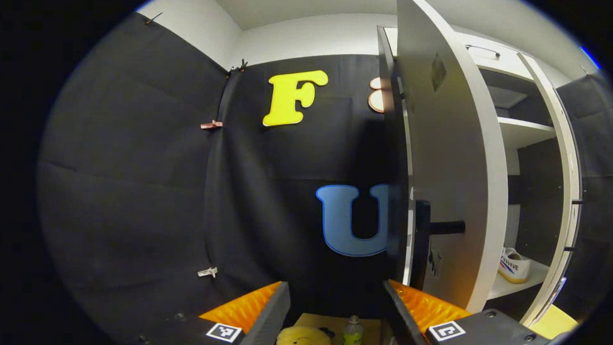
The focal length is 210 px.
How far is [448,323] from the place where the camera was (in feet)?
0.158

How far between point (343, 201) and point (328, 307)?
0.565 metres

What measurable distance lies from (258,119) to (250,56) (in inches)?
22.13

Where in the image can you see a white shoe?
(514,265)

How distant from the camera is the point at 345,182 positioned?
2.512 feet

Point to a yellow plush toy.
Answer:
(303,344)

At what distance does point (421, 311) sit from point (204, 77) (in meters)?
1.123

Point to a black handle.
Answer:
(428, 228)

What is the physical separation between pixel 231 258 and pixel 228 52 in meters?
1.358

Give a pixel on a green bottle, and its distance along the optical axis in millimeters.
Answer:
(352, 335), 412 millimeters

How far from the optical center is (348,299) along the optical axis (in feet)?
2.271

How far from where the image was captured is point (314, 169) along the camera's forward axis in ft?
2.635

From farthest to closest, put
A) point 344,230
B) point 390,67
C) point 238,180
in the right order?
point 238,180, point 344,230, point 390,67

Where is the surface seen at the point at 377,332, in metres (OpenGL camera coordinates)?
(0.245, -0.690, -0.499)

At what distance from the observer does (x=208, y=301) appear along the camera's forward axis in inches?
24.56

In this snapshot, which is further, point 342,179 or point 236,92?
point 236,92

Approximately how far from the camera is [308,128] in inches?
32.84

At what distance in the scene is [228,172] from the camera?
0.856 meters

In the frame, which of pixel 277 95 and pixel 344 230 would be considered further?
pixel 277 95

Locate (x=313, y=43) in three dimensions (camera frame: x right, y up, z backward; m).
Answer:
(0.007, 0.838, -0.922)

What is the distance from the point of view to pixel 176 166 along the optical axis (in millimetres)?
668
